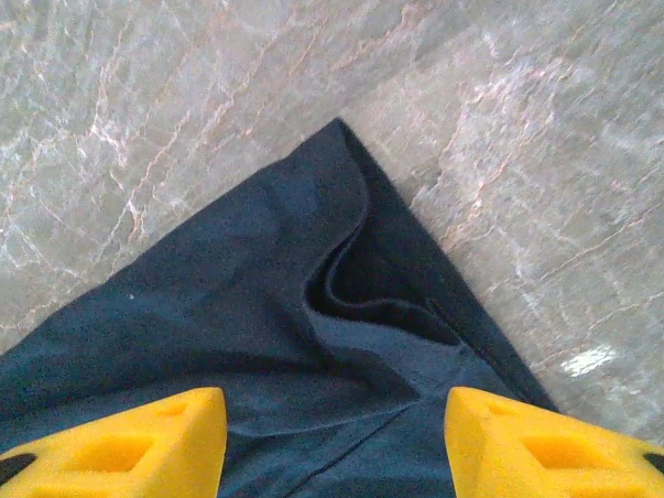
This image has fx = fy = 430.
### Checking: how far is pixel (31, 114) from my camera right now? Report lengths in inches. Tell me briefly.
Pixel (31, 114) appears at a camera distance of 9.1 inches.

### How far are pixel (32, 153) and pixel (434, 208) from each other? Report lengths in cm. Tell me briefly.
The 3D distance between pixel (32, 153) and pixel (434, 208) comes to 21.7 centimeters.

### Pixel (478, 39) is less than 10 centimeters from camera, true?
nope

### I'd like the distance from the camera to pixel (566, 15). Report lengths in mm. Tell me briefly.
Along the camera's viewing axis, pixel (566, 15) is 175 millimeters out.

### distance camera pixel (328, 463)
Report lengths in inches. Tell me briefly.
The distance between the lens and pixel (328, 463) is 8.4 inches.

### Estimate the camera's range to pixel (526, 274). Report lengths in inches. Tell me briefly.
Pixel (526, 274) sits 7.5 inches from the camera.

